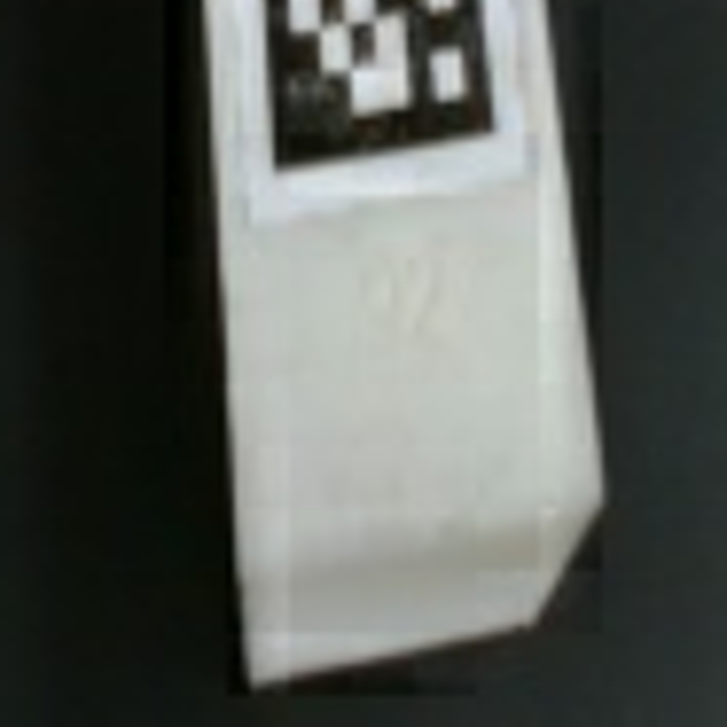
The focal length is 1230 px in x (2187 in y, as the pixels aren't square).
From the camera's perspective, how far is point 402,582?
0.108m

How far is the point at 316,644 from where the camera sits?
0.118 m

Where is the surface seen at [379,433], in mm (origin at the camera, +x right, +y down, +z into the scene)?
(1, 3, 102)

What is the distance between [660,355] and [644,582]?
0.014m

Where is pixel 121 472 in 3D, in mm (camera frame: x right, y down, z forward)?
(-26, 7, 130)

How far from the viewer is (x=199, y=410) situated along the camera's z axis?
13.2 cm

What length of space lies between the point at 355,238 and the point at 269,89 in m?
0.011

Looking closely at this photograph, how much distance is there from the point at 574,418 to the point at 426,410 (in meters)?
0.012

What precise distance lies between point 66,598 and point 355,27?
0.047m

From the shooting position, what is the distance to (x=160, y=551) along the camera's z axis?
0.129 meters

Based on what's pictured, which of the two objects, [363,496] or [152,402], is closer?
[363,496]

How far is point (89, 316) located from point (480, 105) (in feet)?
0.158

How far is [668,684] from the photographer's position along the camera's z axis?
0.130 metres

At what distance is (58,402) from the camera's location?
131 millimetres

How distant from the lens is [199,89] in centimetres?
13.8

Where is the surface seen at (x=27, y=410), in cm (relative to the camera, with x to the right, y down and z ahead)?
(-3.6, 0.3, 13.1)

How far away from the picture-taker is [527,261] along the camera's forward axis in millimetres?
105

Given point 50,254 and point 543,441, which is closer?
point 543,441

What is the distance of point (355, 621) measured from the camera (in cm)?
11.5

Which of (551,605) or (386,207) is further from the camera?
(551,605)

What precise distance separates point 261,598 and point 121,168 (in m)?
0.044
